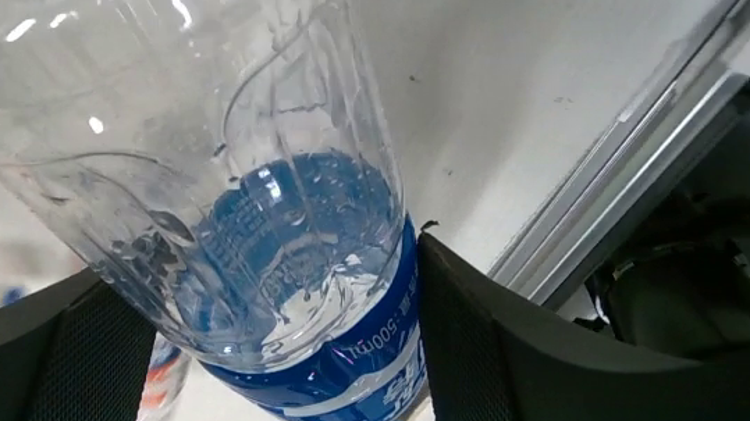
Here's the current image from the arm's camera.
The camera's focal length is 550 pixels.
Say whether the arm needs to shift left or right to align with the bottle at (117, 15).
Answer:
Left
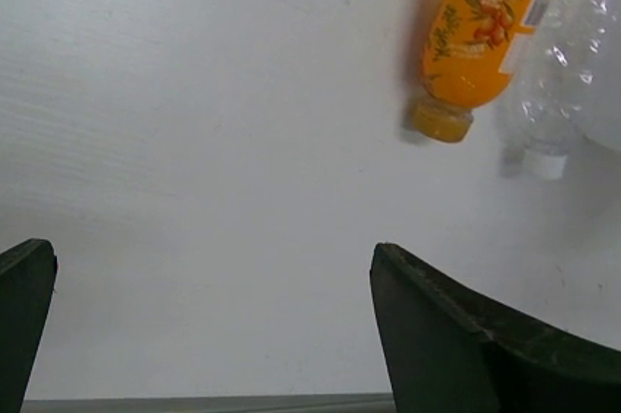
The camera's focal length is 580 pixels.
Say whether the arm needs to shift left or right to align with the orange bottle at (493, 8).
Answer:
Right
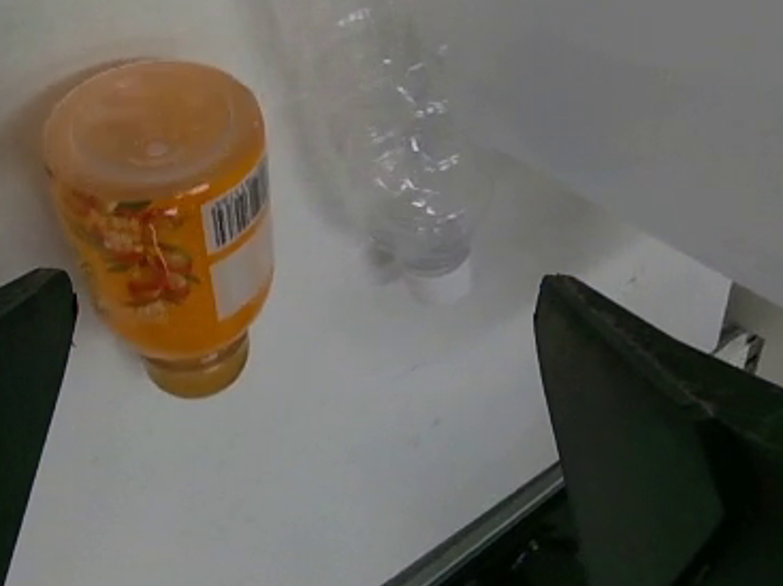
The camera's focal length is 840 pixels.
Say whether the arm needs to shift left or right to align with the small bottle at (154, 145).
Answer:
Left
